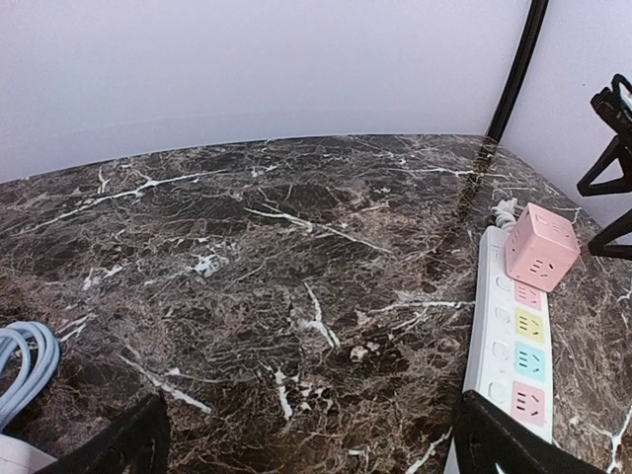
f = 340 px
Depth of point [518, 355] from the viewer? 23.4 centimeters
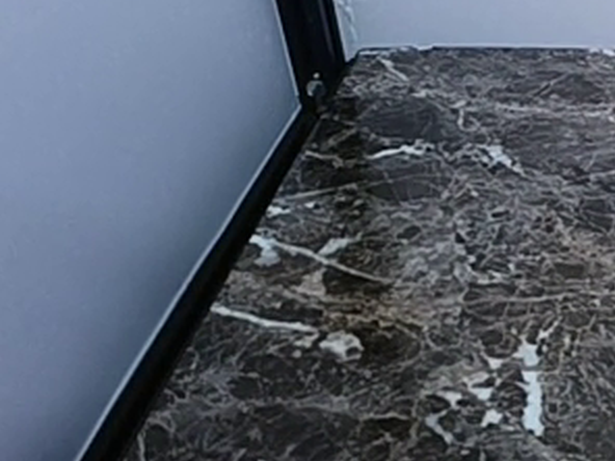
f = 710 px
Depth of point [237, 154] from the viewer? 41.6 centimeters
